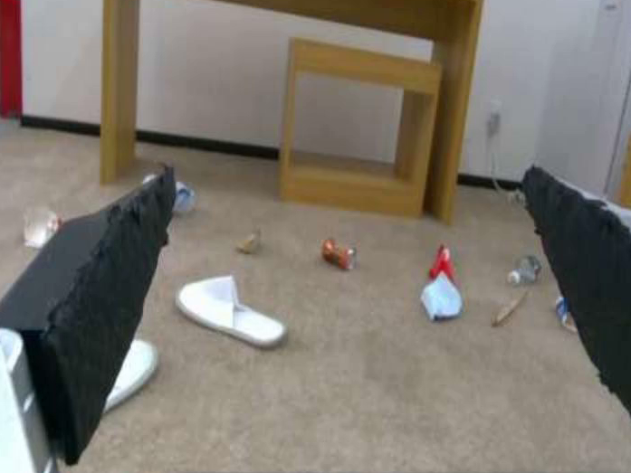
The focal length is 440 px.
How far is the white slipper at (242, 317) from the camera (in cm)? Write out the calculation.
Actual span ≈ 24.2 cm
Edges: (190, 283), (279, 342)
Apparent span = √((279 − 190)² + (342 − 283)²) = 107 px
Depth = focal length × actual span ÷ apparent span = 440 × 24.2 ÷ 107 = 99.5 cm
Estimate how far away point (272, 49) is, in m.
2.190
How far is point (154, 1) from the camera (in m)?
2.080
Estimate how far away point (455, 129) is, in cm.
172.5
